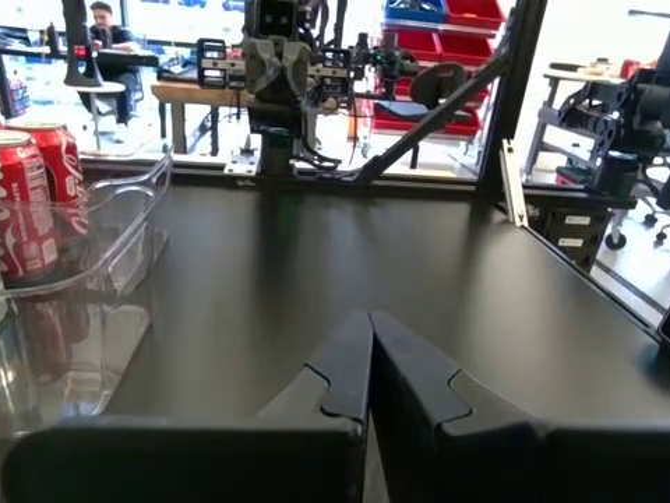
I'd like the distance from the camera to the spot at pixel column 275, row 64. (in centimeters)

Its depth is about 51.4 centimeters.

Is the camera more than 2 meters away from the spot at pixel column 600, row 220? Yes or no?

No.

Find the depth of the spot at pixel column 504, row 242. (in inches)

23.7 inches.

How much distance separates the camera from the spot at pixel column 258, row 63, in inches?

20.3 inches or so.

